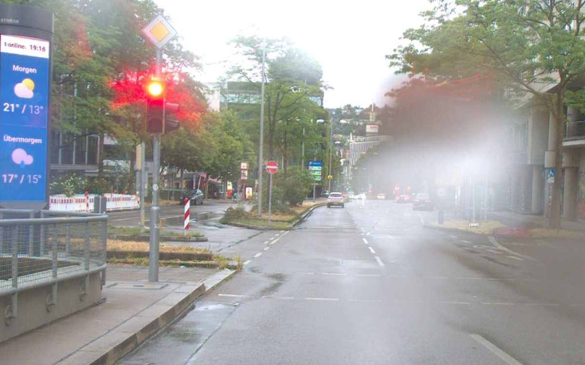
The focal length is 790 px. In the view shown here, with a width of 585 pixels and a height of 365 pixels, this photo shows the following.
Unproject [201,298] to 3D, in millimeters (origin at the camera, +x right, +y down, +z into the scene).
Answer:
(-1354, 1654, 11949)

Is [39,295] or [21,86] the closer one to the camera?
[39,295]

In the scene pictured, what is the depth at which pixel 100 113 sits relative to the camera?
5582 centimetres

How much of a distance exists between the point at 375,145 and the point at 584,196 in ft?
54.3

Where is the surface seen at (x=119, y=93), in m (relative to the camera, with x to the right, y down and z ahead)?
(-13.44, -6.67, 63.38)

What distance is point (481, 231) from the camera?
36.9 metres

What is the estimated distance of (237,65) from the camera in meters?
49.1

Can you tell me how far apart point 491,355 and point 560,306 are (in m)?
4.22

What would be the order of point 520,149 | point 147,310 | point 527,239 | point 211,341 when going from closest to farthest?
1. point 211,341
2. point 147,310
3. point 527,239
4. point 520,149

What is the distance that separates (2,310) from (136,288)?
4537 millimetres

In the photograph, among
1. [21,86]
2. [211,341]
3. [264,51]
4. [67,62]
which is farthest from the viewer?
[67,62]

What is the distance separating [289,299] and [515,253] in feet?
46.9

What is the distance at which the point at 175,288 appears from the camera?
464 inches

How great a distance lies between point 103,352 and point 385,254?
1577 centimetres

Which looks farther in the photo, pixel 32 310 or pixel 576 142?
pixel 576 142

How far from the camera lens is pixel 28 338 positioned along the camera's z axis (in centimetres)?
780

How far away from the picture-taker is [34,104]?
17251mm

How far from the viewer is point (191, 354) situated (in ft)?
26.2

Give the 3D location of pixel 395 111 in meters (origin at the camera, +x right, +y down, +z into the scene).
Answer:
(5.43, -3.59, 41.70)

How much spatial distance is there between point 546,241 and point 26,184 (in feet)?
68.9

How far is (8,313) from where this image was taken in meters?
7.48

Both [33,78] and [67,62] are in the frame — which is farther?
[67,62]

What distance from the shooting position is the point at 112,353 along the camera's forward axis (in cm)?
748
